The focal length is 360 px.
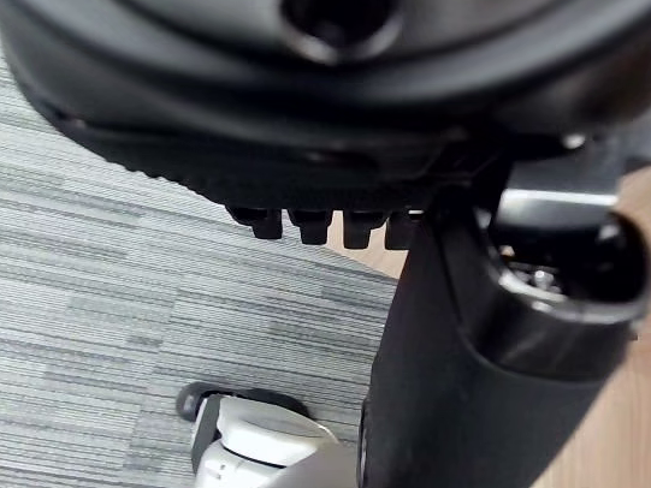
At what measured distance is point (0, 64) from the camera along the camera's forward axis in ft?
2.203

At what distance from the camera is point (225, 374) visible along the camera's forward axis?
0.532 meters

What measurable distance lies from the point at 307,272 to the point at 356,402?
22.7 centimetres

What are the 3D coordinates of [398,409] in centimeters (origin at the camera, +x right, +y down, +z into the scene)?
(1.4, 3.3, 6.7)

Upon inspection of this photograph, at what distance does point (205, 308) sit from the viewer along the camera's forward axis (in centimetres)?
56.4

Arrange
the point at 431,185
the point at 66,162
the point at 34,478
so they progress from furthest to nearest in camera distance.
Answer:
the point at 66,162, the point at 34,478, the point at 431,185

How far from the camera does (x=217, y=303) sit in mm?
570

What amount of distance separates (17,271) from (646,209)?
2.494ft

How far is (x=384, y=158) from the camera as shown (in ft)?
0.177

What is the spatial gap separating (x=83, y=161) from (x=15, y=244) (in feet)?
0.549

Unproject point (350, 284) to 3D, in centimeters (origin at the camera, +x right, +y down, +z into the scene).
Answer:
(4.3, 7.1, 61.3)

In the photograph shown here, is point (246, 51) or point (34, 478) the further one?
point (34, 478)

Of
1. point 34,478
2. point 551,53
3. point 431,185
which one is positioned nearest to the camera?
point 551,53

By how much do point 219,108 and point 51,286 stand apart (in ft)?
2.093

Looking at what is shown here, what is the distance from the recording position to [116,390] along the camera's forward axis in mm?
504

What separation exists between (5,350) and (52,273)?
12.1 cm

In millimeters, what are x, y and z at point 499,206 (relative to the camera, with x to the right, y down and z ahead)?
(25, -5, 52)

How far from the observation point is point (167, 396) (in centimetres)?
51.0

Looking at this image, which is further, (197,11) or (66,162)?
(66,162)

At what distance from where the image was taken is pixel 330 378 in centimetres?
55.1

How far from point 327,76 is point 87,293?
0.623 metres

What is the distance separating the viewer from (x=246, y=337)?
1.826ft

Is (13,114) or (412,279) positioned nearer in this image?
(412,279)
